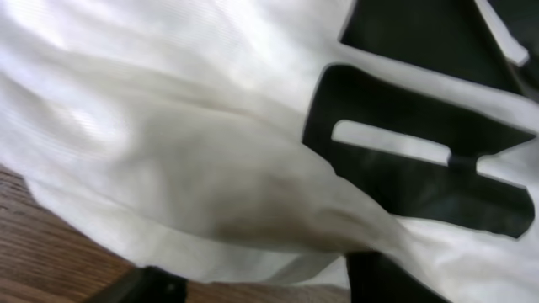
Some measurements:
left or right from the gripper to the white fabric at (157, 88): left
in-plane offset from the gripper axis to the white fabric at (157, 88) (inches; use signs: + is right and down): [-1.5, -2.0]
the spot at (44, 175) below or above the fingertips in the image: above
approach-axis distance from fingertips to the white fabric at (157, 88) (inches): 0.9
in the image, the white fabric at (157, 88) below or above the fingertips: above
